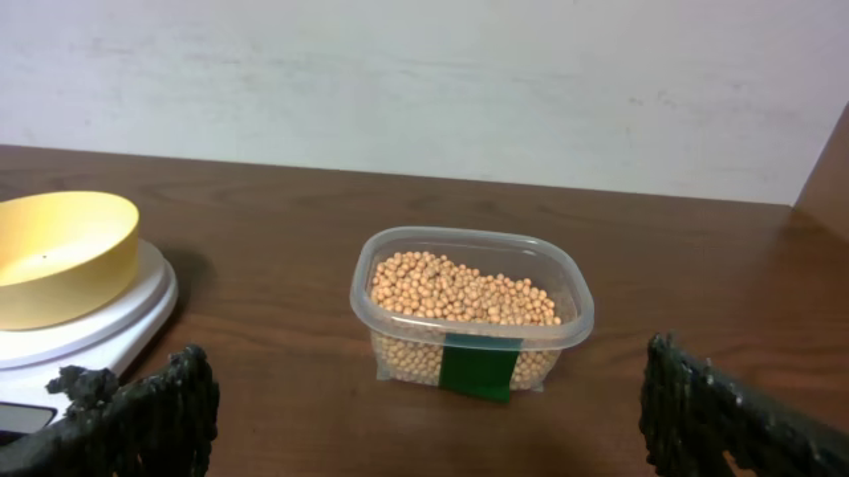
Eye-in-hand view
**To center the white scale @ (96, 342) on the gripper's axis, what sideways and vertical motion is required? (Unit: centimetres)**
21.1 centimeters left; 10.6 centimeters down.

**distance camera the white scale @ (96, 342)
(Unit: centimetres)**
27.6 centimeters.

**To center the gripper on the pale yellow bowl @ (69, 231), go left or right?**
Left.

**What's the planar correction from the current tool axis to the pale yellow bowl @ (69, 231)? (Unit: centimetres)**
27.3 centimeters left; 6.2 centimeters down.

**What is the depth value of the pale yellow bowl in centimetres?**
32.9 centimeters.

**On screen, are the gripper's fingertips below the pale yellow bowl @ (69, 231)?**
Yes.

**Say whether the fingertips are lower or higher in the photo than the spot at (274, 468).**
Higher.

